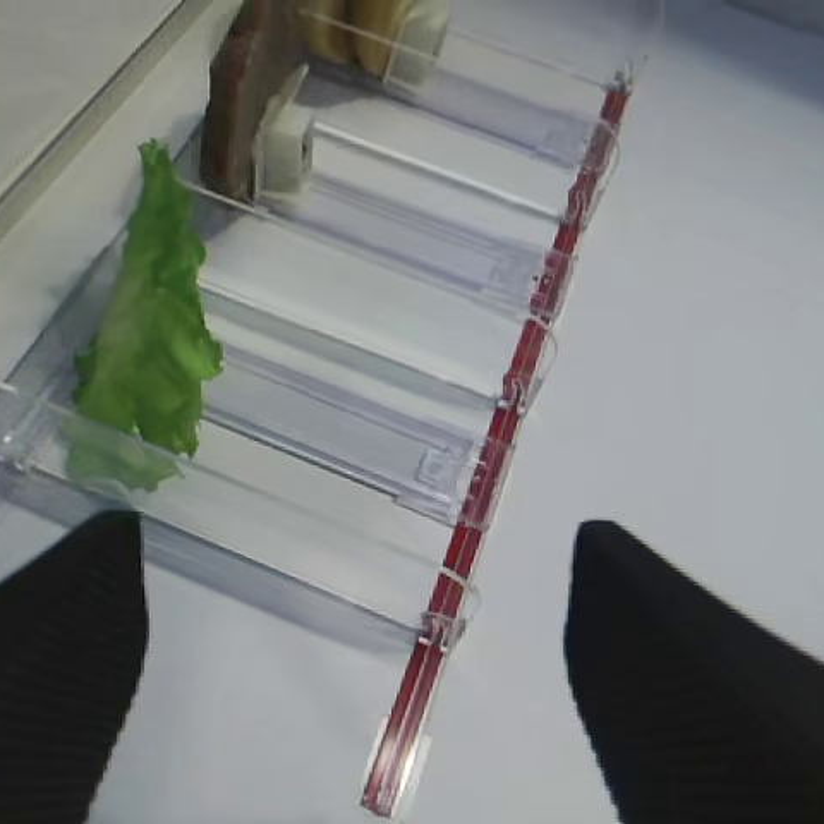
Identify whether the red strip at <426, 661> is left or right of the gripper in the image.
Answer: right
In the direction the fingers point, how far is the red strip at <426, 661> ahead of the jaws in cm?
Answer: ~12.9 centimetres
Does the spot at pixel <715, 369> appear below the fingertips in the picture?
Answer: no
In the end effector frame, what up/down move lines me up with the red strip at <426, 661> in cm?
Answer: 12.7 centimetres down
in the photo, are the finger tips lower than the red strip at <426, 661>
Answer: no
